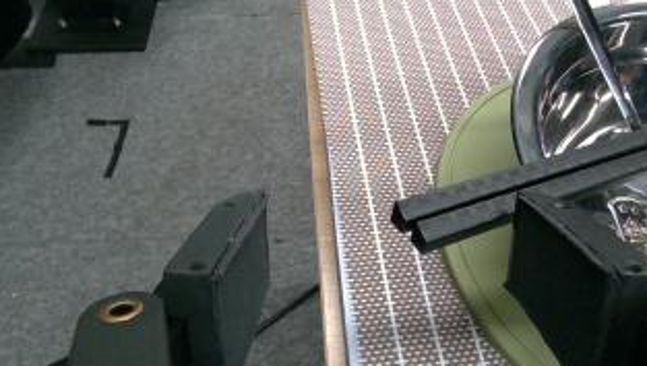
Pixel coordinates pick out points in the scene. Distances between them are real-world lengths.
what is distance between point (191, 313) and point (484, 104) Answer: 159mm
Looking at this photo, what's the depth of point (187, 123)? Answer: 1095mm
Next, the distance between point (327, 346) and point (395, 162). Answer: 76mm
Quick one: depth of point (125, 317)? Answer: 67mm
what depth is point (327, 346) at Answer: 159mm
Compare point (116, 143) with point (484, 104): which one is closer to the camera? Answer: point (484, 104)
